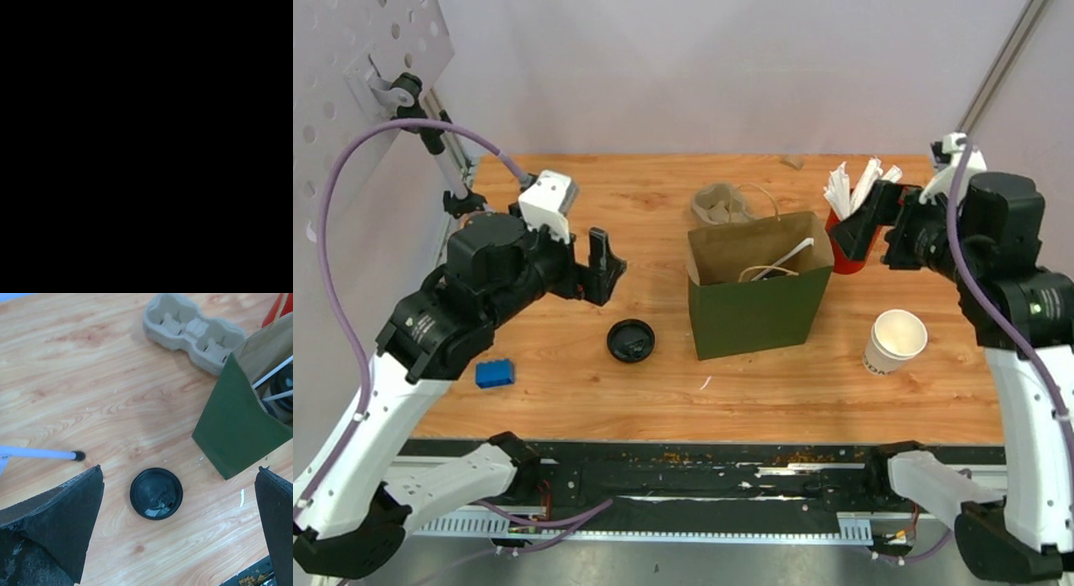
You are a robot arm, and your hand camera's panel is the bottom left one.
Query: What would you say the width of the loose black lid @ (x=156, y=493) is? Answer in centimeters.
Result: Looks like 9.2 cm.
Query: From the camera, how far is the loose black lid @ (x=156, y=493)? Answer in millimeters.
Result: 467 mm, roughly.
